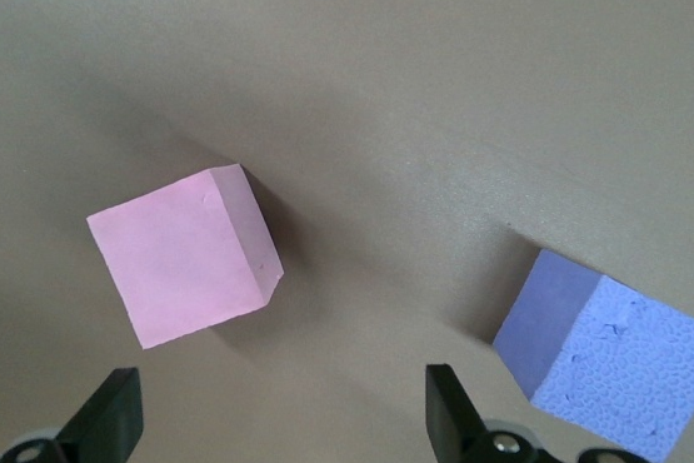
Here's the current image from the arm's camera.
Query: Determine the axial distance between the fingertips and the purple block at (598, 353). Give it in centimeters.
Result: 2.8cm
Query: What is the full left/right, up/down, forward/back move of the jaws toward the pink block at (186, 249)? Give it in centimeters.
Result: left by 4.3cm, up by 3.3cm, forward by 4.3cm
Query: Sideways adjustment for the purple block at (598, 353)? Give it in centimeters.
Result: right by 12.5cm
